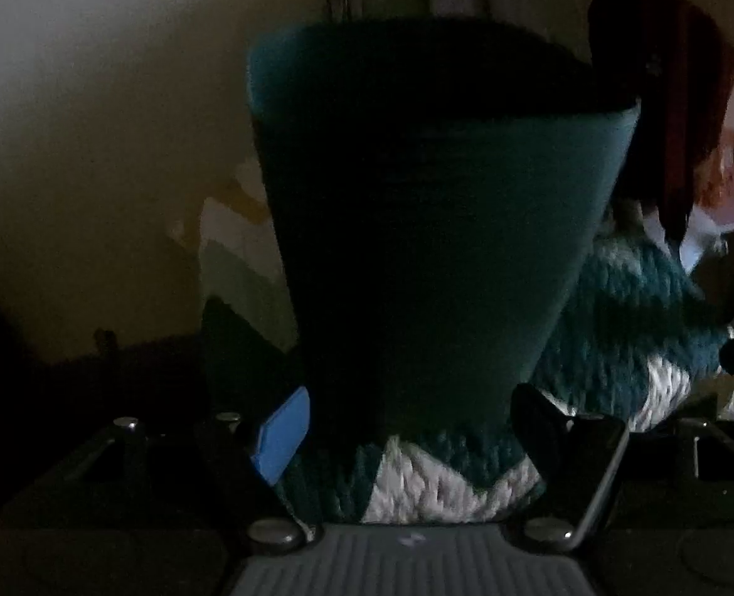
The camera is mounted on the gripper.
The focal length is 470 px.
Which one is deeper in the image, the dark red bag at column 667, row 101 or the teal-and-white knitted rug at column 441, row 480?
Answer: The dark red bag.
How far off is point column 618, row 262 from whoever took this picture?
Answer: 54.3 cm.
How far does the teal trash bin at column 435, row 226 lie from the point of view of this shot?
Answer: 21.9 cm.
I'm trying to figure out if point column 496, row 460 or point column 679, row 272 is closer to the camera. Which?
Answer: Point column 496, row 460.
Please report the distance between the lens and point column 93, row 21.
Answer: 45.2 cm.
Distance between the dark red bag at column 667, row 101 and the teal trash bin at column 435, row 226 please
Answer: 50.9 cm.
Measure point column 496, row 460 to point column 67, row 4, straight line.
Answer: 72.7 cm.
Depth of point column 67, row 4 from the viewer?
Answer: 42.1 cm.
